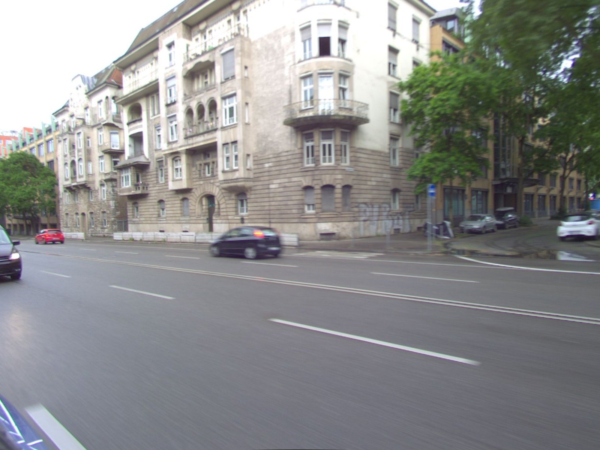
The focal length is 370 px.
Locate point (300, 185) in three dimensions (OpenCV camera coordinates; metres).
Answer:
(0.03, -2.55, 24.94)

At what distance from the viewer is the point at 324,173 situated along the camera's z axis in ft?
79.0

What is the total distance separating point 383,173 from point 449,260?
13563mm

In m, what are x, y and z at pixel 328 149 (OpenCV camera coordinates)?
(2.26, -5.85, 29.68)

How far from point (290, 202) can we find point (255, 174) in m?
4.08

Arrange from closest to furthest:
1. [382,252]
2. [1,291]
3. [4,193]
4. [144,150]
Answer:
1. [1,291]
2. [382,252]
3. [144,150]
4. [4,193]

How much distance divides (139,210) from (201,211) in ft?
35.0

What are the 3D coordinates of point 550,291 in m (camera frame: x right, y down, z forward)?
(5.17, 1.34, 7.71)

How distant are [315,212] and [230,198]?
28.6 ft

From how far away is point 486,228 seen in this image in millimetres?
28355

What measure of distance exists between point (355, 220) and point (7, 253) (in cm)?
1852

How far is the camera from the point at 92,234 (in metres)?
49.0

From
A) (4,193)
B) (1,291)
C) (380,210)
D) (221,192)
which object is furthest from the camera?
(4,193)

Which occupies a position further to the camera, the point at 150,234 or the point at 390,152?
the point at 150,234

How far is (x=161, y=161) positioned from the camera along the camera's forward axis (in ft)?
122

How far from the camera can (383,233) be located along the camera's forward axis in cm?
2719

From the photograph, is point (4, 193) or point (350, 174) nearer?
point (350, 174)

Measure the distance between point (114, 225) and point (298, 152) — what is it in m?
30.1

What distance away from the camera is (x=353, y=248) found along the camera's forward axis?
63.7 feet

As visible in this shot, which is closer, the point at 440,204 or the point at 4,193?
the point at 440,204

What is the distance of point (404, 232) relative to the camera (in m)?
29.1

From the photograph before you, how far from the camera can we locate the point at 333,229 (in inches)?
954

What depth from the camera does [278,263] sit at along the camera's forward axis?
1467cm
